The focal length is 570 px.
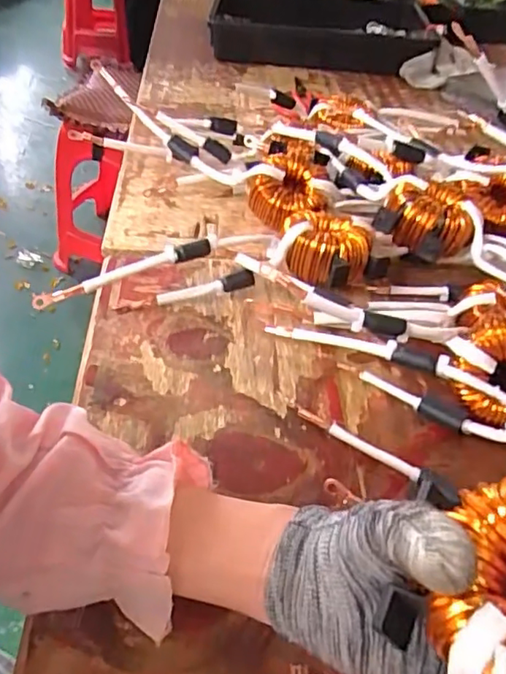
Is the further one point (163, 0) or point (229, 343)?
point (163, 0)

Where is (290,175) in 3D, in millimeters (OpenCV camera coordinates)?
(35, -157, 555)

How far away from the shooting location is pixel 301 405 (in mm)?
417

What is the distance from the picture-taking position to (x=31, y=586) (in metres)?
0.277

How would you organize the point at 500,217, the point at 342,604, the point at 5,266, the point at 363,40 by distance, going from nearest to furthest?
1. the point at 342,604
2. the point at 500,217
3. the point at 363,40
4. the point at 5,266

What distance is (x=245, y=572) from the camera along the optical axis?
10.63 inches

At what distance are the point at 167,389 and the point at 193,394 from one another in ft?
0.065

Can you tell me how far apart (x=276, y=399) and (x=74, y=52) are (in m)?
2.465

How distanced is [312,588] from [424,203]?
1.103 ft

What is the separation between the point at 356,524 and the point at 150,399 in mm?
208

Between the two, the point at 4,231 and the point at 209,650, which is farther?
the point at 4,231

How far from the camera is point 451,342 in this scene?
409mm

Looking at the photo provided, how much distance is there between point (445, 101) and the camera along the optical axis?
82.6 cm

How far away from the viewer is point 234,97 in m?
0.783

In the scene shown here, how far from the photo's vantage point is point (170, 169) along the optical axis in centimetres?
63.4

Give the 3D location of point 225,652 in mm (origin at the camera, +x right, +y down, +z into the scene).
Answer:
(-16, 165, 300)

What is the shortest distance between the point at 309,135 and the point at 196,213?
0.465 ft

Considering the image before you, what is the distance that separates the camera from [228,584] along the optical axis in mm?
274

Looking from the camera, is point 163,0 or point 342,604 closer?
point 342,604

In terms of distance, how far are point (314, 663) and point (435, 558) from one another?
150 mm

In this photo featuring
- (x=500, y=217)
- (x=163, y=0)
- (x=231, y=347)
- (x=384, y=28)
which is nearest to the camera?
(x=231, y=347)

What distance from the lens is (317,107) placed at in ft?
2.235

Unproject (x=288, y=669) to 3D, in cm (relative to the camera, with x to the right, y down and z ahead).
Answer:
(1.7, 17.1, 29.8)
